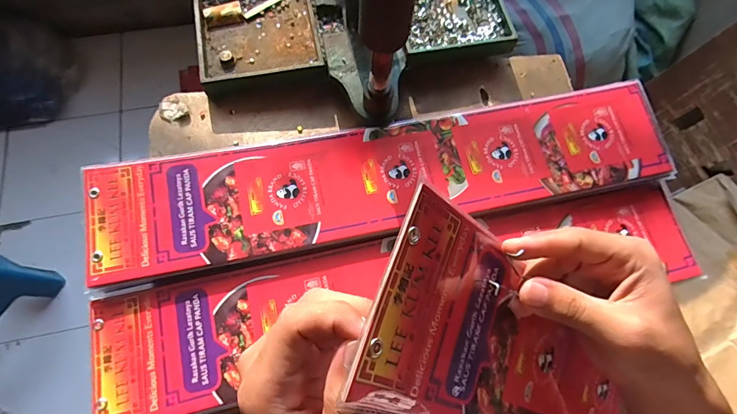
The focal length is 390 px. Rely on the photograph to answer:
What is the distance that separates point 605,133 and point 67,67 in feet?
5.046

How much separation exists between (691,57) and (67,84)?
192.4 centimetres

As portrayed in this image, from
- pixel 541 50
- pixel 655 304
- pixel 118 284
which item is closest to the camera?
pixel 655 304

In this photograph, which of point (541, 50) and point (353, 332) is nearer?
point (353, 332)

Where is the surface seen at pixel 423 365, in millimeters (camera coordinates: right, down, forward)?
(28, 81, 200)

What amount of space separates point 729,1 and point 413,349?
63.84 inches

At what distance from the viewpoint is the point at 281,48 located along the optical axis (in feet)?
1.467

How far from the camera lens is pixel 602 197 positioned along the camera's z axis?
418mm

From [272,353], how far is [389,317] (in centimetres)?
5.5

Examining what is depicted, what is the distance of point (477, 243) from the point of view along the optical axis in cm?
22.8

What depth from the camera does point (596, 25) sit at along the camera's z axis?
1.083m

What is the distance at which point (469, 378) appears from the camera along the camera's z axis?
0.226 metres

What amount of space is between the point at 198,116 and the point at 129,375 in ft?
0.847

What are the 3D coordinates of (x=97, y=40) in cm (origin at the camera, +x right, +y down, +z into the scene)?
(-93.6, -57.6, 135.6)

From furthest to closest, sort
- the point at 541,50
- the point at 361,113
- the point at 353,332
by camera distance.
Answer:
the point at 541,50 > the point at 361,113 > the point at 353,332

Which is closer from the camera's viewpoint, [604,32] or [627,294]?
[627,294]

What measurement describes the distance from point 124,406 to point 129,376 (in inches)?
0.88

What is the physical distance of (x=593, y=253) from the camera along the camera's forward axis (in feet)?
0.771

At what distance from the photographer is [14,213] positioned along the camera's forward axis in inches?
45.81

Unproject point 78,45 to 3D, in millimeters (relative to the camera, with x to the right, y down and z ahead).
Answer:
(-968, -540, 1310)

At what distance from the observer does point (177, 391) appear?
32.1cm

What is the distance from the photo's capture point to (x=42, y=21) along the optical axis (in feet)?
4.014

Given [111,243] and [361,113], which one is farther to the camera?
[361,113]
